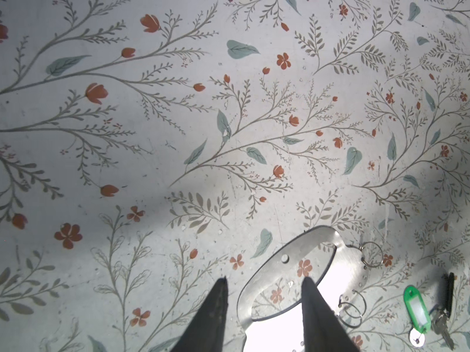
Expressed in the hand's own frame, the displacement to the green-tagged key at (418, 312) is 18.1 centimetres to the right, 14.5 centimetres down and 7.4 centimetres forward.
